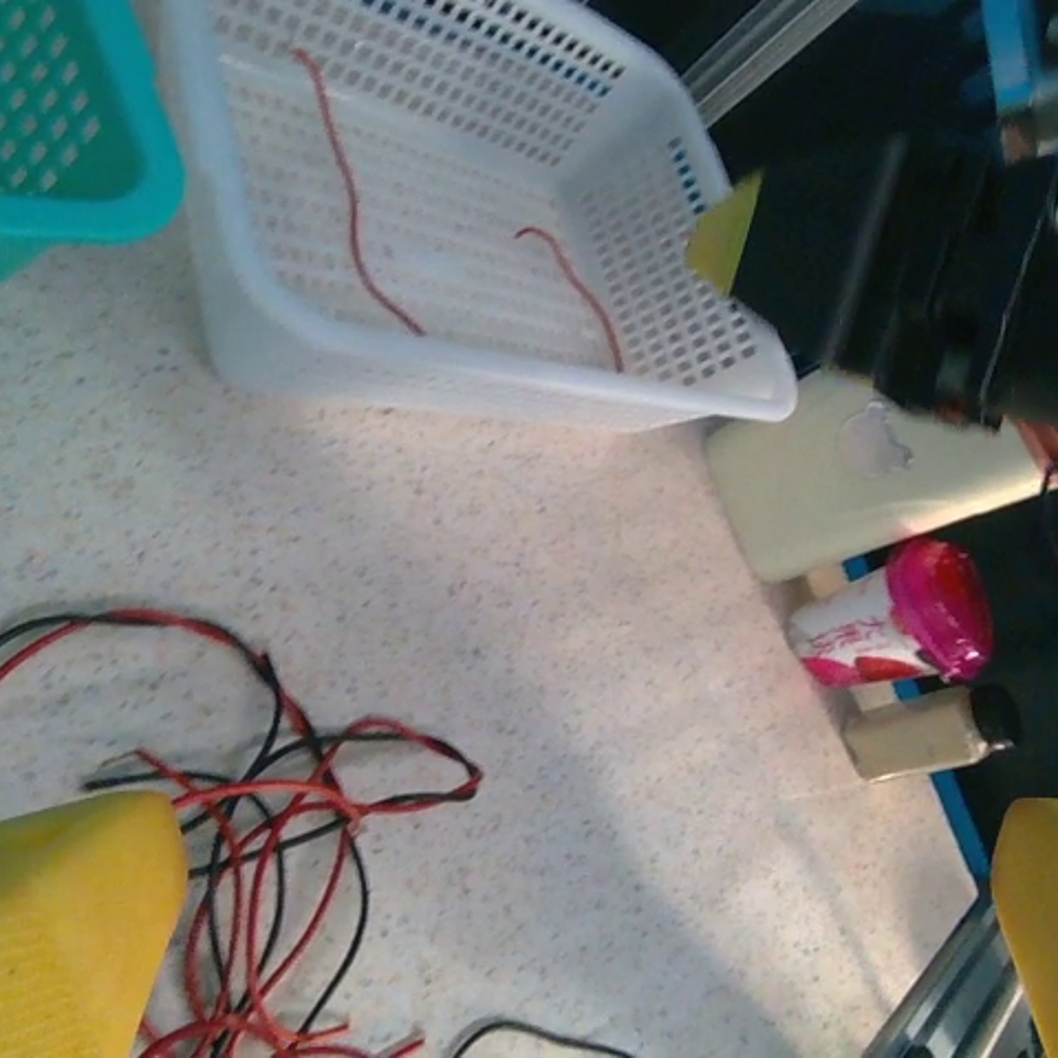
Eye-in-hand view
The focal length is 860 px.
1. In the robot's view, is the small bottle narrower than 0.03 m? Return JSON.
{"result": false}
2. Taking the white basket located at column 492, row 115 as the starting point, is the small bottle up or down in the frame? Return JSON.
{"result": "down"}
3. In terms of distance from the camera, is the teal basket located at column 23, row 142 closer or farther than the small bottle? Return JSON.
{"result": "closer"}
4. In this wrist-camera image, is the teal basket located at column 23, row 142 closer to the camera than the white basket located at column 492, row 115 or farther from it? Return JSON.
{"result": "closer"}
